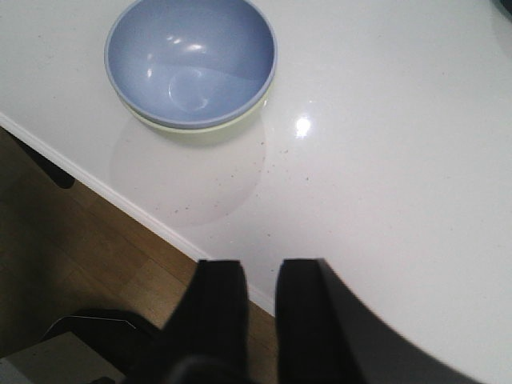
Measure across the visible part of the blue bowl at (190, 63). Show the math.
Real size ≈ 13.2 cm
Edges: (106, 65), (275, 65)
Apparent size = 275 − 106 = 169 px
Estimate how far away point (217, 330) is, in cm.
8.0
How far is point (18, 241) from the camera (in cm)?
123.1
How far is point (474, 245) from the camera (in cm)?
31.9
